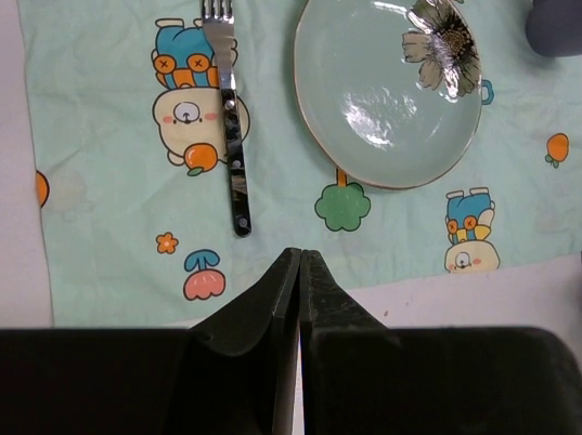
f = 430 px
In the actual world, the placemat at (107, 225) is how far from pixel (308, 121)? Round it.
7 in
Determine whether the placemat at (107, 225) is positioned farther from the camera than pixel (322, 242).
Nope
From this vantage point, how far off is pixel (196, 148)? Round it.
13 in
